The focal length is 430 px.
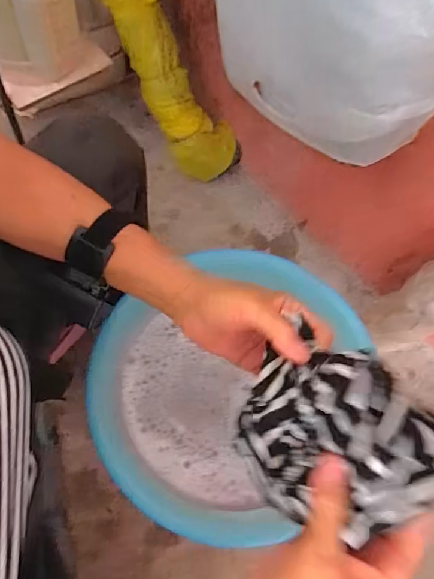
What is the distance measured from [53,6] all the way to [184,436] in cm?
68.3

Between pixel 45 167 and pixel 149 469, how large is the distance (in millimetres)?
352

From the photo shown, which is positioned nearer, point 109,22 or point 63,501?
point 63,501

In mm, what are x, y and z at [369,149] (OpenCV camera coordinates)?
(205, -187, 607)

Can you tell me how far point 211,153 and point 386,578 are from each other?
0.813 metres

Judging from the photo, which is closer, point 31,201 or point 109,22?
point 31,201

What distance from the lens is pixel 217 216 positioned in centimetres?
96.8

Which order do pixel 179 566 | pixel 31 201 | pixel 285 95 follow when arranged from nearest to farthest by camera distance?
1. pixel 31 201
2. pixel 285 95
3. pixel 179 566

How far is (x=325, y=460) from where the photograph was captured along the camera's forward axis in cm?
25.9

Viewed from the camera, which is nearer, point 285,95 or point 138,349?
point 138,349

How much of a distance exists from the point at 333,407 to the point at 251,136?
0.798m

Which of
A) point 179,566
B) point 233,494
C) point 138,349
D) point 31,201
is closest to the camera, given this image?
point 31,201

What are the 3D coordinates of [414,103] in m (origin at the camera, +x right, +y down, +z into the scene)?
(0.229, -0.214, 0.526)

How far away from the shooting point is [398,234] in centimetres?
77.7

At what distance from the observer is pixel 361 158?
0.627m

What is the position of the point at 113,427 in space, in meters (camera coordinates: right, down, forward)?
(-0.128, 0.170, 0.513)

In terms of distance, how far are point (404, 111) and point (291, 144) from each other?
0.390 meters

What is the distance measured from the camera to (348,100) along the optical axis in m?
0.541

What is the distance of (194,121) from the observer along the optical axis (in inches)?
34.08

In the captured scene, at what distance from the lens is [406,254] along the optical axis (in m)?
0.775

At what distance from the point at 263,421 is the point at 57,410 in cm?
59.3

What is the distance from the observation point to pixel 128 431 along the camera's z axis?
20.39 inches

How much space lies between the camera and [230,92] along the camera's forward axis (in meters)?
0.902
